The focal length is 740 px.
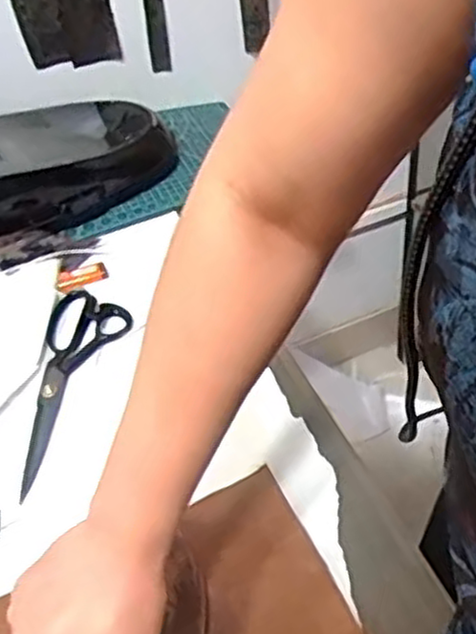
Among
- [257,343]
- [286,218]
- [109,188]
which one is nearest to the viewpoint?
[286,218]

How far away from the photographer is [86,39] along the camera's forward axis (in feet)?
3.268

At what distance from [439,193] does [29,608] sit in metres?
0.356

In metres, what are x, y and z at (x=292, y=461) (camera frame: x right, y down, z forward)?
(0.051, 0.135, 0.678)

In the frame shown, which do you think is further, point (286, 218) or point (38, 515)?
point (38, 515)

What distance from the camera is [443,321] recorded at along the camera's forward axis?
0.228 m

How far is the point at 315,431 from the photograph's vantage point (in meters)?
0.696

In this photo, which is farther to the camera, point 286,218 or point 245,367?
point 245,367

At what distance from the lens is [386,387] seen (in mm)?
1606

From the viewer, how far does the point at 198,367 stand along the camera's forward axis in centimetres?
40.0

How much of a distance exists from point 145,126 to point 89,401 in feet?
1.404

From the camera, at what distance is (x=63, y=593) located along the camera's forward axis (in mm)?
437

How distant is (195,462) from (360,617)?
0.241 m

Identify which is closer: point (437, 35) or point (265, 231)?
point (437, 35)

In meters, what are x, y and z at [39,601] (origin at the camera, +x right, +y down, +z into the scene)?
(-0.115, 0.168, 0.442)

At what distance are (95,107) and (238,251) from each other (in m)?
0.691

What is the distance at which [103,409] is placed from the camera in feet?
2.447

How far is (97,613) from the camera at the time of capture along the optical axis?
43.1 cm

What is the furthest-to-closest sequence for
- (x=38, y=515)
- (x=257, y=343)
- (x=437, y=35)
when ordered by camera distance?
(x=38, y=515) > (x=257, y=343) > (x=437, y=35)

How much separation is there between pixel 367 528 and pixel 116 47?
71.8 centimetres

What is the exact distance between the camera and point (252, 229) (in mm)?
370

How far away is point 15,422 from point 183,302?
38.9 cm

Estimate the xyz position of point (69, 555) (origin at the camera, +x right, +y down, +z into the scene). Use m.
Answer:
(-0.100, 0.144, 0.451)
